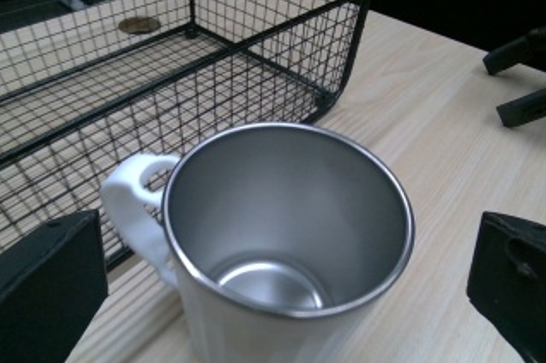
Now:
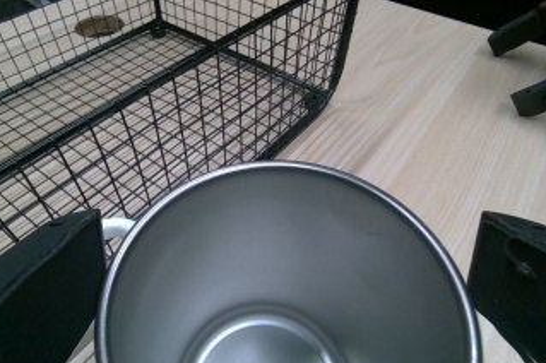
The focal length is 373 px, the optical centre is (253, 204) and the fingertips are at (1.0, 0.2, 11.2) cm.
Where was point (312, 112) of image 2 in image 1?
[321, 109]
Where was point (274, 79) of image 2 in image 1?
[288, 79]
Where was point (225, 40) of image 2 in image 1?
[245, 42]
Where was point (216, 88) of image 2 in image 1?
[235, 81]
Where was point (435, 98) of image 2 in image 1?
[431, 106]
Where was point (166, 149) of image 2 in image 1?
[186, 126]
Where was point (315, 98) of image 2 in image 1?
[324, 98]
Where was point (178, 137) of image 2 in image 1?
[200, 117]
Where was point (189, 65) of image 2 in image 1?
[211, 61]
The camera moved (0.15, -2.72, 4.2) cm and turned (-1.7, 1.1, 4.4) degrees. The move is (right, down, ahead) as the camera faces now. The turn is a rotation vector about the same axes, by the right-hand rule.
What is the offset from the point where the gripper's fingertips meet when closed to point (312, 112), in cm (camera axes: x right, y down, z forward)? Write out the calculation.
In image 1: (321, 109)
Lens distortion: small
With the camera's turn undone = (321, 109) rotated by (1.7, -1.1, -4.4) degrees = (306, 93)
Parallax in y = 93 - 112 = -19 px
Pixels from centre = 93 - 204 = -111 px
Depth = (focal length × move down - pixels from centre × move ahead) / parallax = (373 × (-2.72) - (-111) × 4.2) / (-19) = (-1014.56 - (-466.2)) / (-19) = -548.36 / (-19) = 28.9 cm
Right of the camera = (x - centre x) × depth / focal length = (312 - 253) × 28.9 / 373 = 4.6 cm
Down from the camera = (y - centre y) × depth / focal length = (112 - 204) × 28.9 / 373 = -7.1 cm
Offset = (right, down, depth) - fingertips = (4.6, -7.1, 28.9) - (1.0, 0.2, 11.2) = (3.6, -7.3, 17.7) cm
Is that point where the fingertips would close? no
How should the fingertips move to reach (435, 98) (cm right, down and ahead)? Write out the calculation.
In image 1: (431, 106)
Lens distortion: small
With the camera's turn undone = (431, 106) rotated by (1.7, -1.1, -4.4) degrees = (415, 82)
Parallax in x = 415 - 435 = -20 px
Pixels from centre = 415 - 253 = 162 px
Depth = (focal length × move right - pixels from centre × move ahead) / parallax = (373 × 0.15 - 162 × 4.2) / (-20) = (55.95 - 680.4) / (-20) = -624.45 / (-20) = 31.2 cm
Right of the camera ≈ 15.4 cm
Down from the camera ≈ -8.9 cm
Offset = (right, down, depth) - fingertips = (15.4, -8.9, 31.2) - (1.0, 0.2, 11.2) = (14.4, -9.1, 20.0) cm
Is that point where the fingertips would close? no
